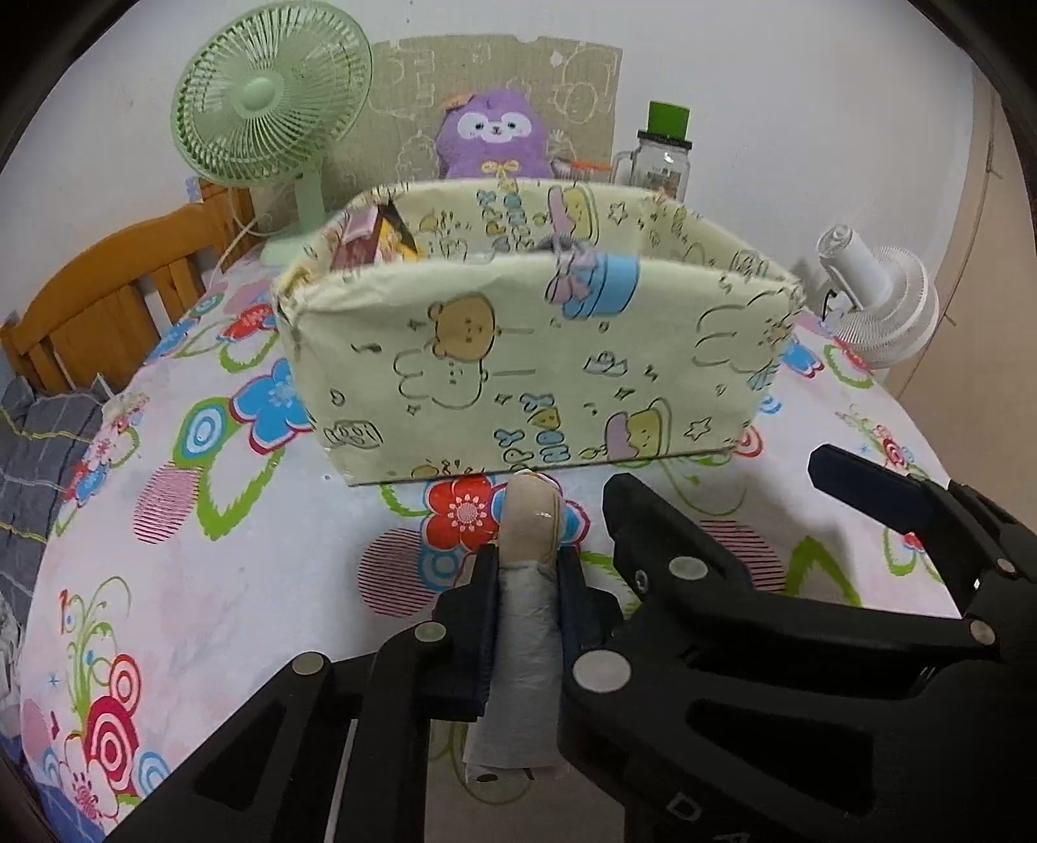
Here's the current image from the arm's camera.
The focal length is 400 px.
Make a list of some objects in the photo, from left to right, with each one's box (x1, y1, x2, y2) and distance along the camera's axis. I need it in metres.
cream fabric storage box: [272, 168, 802, 483]; 0.117 m
snack package: [324, 205, 419, 270]; 0.133 m
purple plush toy: [436, 89, 553, 178]; 0.364 m
glass jar: [611, 130, 692, 202]; 0.377 m

